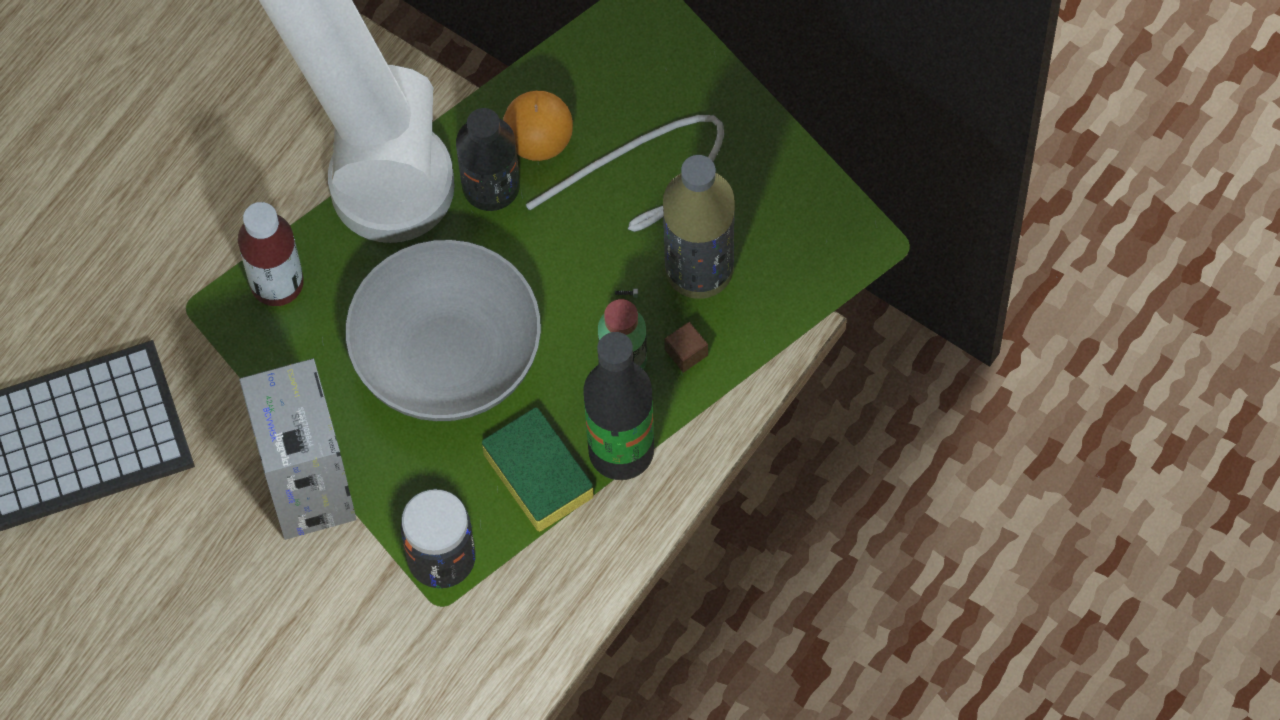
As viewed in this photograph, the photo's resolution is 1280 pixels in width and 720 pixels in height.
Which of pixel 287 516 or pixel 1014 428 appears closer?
pixel 287 516

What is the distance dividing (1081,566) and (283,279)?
109.0cm

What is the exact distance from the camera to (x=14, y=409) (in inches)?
134.10

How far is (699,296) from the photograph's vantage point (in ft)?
11.318

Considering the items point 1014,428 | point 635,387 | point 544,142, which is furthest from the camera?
point 1014,428

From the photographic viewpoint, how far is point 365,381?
3.365 meters

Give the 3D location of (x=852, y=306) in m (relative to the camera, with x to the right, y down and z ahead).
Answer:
(0.240, -0.060, 4.209)

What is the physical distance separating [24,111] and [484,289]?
0.484 metres

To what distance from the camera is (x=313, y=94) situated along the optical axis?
3.547 meters

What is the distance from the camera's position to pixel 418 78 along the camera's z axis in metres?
3.392

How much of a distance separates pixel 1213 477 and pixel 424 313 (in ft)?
3.550

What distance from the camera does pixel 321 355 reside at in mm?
3438

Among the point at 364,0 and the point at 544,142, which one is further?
the point at 364,0

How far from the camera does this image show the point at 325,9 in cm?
313.8

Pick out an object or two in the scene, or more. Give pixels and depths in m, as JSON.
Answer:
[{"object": "jar", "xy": [438, 539], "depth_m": 3.259}]

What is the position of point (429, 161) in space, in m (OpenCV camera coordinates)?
(-0.191, -0.180, 3.386)

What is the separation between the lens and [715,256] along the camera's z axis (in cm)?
337.8

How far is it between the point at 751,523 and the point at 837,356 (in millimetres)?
223
